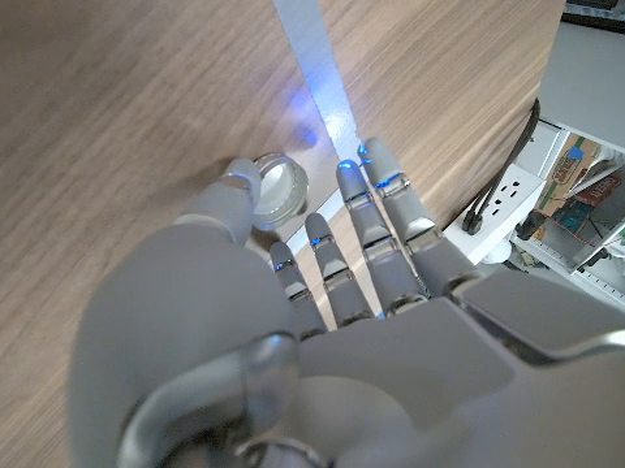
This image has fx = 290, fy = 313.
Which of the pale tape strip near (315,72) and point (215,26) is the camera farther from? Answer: The pale tape strip near (315,72).
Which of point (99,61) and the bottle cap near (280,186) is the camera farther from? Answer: The bottle cap near (280,186).
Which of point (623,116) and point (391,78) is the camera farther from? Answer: Point (623,116).
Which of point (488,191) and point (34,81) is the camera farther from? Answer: Point (488,191).
